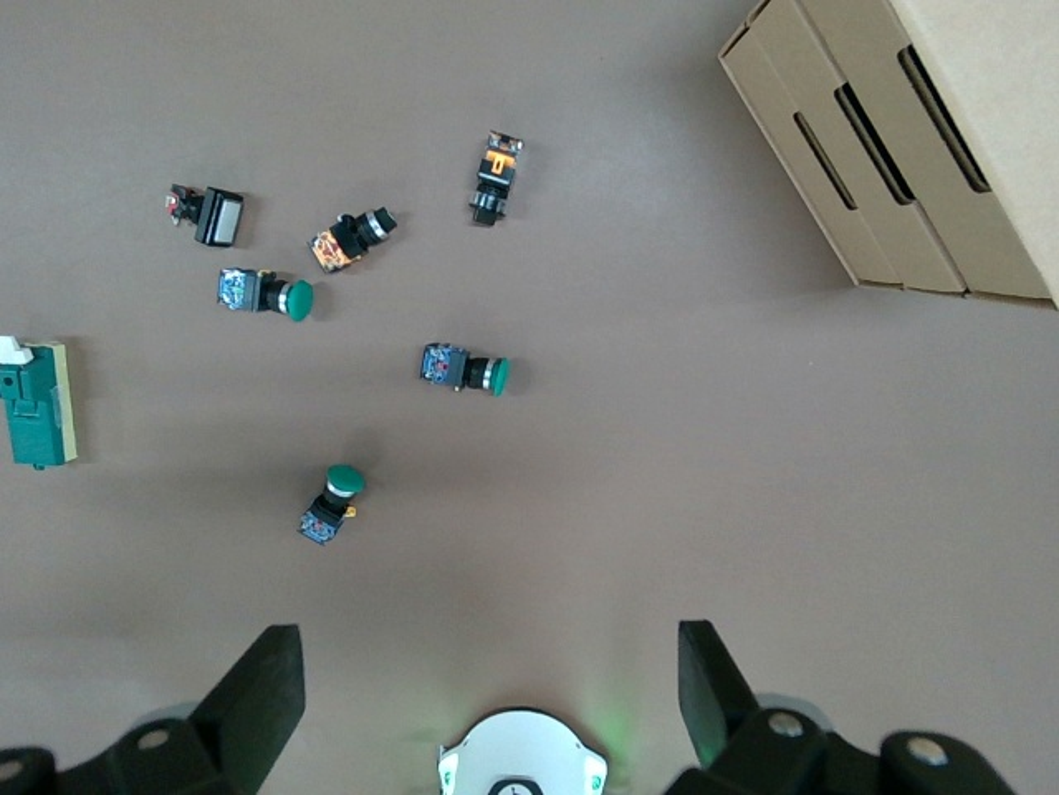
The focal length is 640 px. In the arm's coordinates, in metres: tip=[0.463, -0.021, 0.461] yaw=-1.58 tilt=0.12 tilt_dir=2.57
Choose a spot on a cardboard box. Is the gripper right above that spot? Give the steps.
Cardboard box: at (862, 123)
Going straight down, the gripper lands at: (548, 356)
Gap right in the picture ≈ 0.211 m
Gap up in the picture ≈ 0.177 m
Picture right, in the arm's axes = (cos(yaw), sin(yaw)) = (cos(-1.58), sin(-1.58)) = (-0.009, -1.000)
Picture up, in the arm's axes = (-sin(yaw), cos(yaw)) = (1.000, -0.009)
Move = gap right * picture right + gap up * picture up = 0.211 * (-0.009, -1.000) + 0.177 * (1.000, -0.009) = (0.175, -0.213) m
New position = tip + move = (0.463, -0.021) + (0.175, -0.213) = (0.638, -0.234) m
Length of the move = sqrt(0.175^2 + (-0.213)^2) = 0.276 m
Lined up (within 0.02 m)? 0.276 >= 0.02, so no
